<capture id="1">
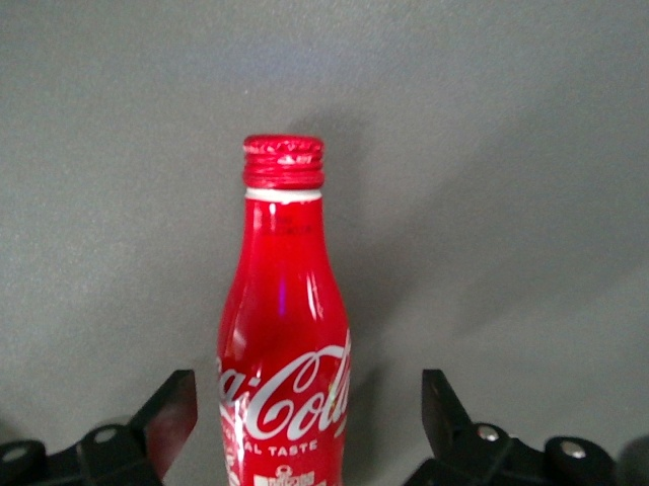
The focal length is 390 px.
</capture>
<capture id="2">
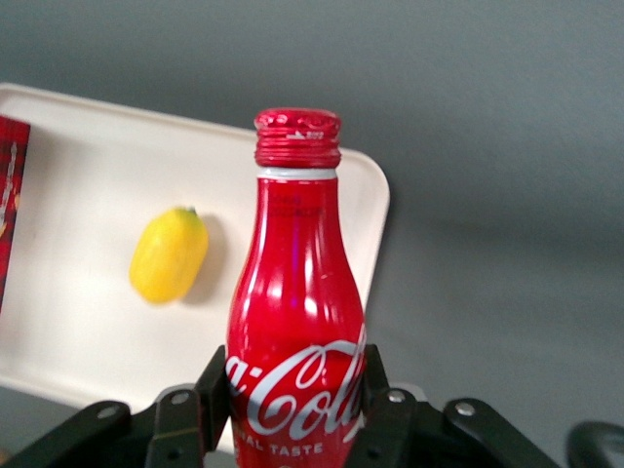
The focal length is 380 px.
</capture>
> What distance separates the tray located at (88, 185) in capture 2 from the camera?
The camera is separated from the tray located at (88, 185) in capture 2 by 34.2 centimetres.
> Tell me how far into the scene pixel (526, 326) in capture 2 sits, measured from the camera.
The camera sees pixel (526, 326) in capture 2 at a depth of 30.7 centimetres.
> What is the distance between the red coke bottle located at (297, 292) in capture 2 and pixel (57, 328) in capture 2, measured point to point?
A string stretched from the red coke bottle located at (297, 292) in capture 2 to pixel (57, 328) in capture 2 would measure 34.1 centimetres.
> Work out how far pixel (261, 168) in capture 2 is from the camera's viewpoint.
From the lens, pixel (261, 168) in capture 2 is about 11.7 centimetres away.
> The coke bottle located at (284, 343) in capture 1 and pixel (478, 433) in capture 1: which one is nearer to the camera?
Between the coke bottle located at (284, 343) in capture 1 and pixel (478, 433) in capture 1, the one that comes first in depth is pixel (478, 433) in capture 1.
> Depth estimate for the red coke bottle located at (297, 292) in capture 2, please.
The red coke bottle located at (297, 292) in capture 2 sits 11.3 centimetres from the camera.
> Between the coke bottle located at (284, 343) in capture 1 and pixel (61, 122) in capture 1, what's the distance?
distance from the coke bottle located at (284, 343) in capture 1 to pixel (61, 122) in capture 1 is roughly 12.2 centimetres
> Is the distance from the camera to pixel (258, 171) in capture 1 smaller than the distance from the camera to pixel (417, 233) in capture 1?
yes
